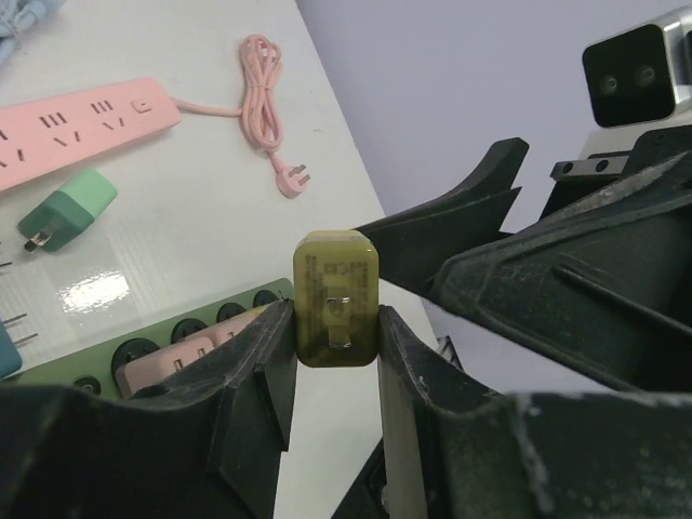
Depth to pixel (478, 34), please. Measure in mm. Format: JSON -> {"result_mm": 664}
whether pixel (435, 78) is farther from the viewer than pixel (200, 302)
Format: JSON -> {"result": true}
how far away is pixel (103, 305) from the camera in this shot
Measure in mm. Format: JSON -> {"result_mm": 291}
Estimate the distance between the camera and pixel (35, 355). Measure in mm. Format: JSON -> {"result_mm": 248}
